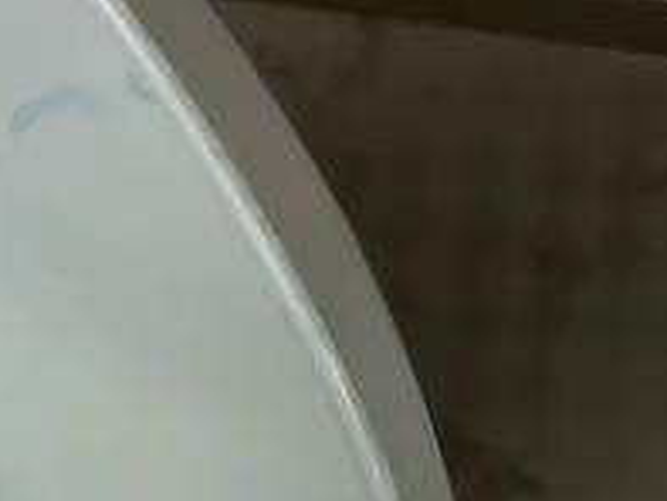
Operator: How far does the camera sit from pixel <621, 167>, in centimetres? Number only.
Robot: 26.1
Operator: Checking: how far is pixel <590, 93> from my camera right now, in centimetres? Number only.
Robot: 26.1
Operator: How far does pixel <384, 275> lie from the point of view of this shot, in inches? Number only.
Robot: 10.1
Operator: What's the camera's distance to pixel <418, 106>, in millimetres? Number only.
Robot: 260
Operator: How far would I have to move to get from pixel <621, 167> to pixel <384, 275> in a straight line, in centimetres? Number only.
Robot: 6.3
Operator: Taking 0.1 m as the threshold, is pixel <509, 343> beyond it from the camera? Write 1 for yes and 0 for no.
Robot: 1
